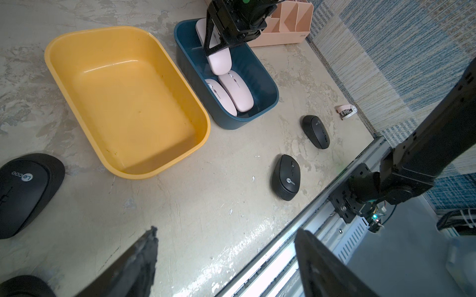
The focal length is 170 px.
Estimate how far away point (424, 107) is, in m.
0.497
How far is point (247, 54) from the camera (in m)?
0.406
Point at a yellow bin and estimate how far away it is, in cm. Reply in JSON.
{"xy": [137, 108], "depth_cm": 30.4}
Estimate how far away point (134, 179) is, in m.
0.211
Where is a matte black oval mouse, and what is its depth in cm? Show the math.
Position in the image: (286, 174)
Edge pixels: (281, 197), (293, 158)
Apparent span = sqrt((293 - 281)^2 + (197 - 158)^2) = 41 px
Actual span: about 8.9 cm
Depth = focal length * actual span / apparent span = 170 * 8.9 / 41 = 36.9 cm
